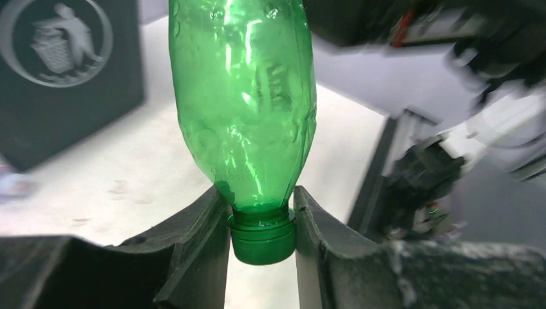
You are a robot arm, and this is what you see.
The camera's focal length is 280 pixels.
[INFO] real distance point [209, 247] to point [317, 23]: 15.6cm
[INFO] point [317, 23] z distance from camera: 18.1cm
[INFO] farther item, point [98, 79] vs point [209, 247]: point [98, 79]
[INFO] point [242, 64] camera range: 9.4cm
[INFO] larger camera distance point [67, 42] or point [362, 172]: point [362, 172]
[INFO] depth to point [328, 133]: 62.1cm
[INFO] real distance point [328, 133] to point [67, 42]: 48.2cm
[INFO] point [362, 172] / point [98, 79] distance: 50.0cm
